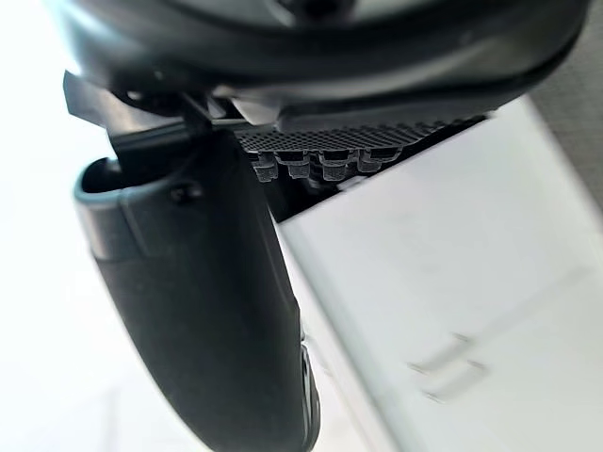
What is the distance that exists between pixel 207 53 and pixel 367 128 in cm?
4.4

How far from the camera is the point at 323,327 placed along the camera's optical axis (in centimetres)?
57.4

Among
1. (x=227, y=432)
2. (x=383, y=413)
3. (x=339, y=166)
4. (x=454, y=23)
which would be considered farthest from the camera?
(x=383, y=413)

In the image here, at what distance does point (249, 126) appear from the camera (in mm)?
77

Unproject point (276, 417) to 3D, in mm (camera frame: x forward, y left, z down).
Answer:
(70, 7, 46)

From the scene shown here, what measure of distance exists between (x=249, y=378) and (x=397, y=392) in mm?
637

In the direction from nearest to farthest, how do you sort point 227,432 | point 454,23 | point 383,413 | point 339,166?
point 454,23 < point 227,432 < point 339,166 < point 383,413

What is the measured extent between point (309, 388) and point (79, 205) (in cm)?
7.1

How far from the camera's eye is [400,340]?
606mm

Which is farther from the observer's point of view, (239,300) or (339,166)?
(339,166)

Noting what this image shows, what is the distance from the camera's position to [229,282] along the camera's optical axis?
0.056 metres

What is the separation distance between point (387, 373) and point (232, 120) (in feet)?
2.106

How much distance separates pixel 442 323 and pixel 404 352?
0.105 metres

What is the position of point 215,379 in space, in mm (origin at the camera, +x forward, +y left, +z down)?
(60, 19, 32)

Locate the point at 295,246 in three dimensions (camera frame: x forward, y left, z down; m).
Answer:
(0.603, 0.024, 0.034)

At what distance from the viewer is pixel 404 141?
8.6 centimetres

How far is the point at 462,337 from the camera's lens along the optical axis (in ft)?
2.027

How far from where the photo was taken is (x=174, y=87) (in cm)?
4.8

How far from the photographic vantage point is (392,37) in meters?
0.042

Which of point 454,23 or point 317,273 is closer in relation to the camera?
point 454,23

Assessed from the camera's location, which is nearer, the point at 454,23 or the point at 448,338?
the point at 454,23

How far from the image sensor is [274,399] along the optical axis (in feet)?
0.223

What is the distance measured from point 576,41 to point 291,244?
0.561m
